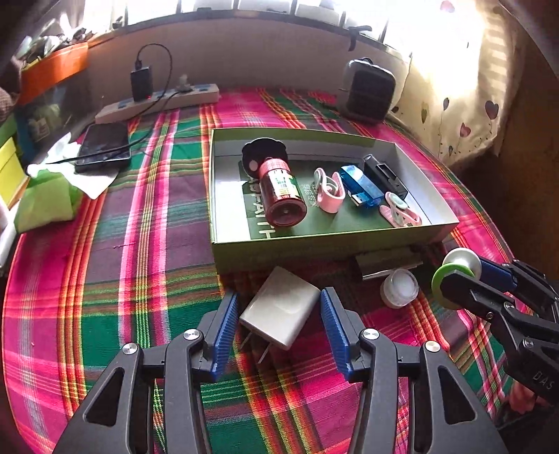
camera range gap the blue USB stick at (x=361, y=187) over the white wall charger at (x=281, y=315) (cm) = 9.1
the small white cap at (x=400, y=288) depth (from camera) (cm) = 13.3
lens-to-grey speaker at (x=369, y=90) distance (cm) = 32.7
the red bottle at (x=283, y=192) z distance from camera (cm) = 14.9
